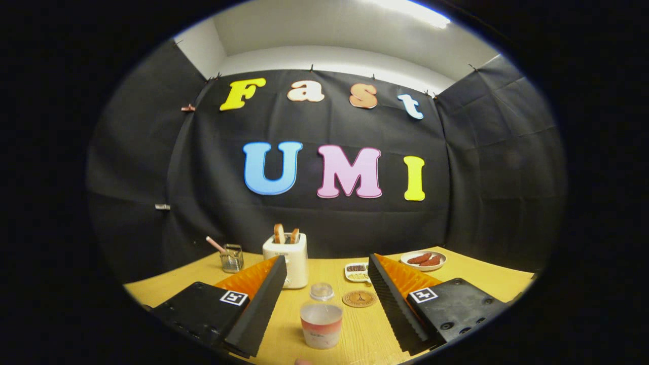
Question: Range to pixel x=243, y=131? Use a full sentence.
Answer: The camera sees pixel x=243, y=131 at a depth of 751 millimeters.

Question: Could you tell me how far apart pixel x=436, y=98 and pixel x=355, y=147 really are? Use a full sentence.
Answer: Taking depth into account, pixel x=436, y=98 and pixel x=355, y=147 are 1189 millimeters apart.

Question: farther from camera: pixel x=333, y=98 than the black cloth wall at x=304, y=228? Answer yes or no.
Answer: Yes

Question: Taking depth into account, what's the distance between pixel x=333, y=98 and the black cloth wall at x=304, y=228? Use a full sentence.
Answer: The Euclidean distance from pixel x=333, y=98 to the black cloth wall at x=304, y=228 measures 880 millimeters.

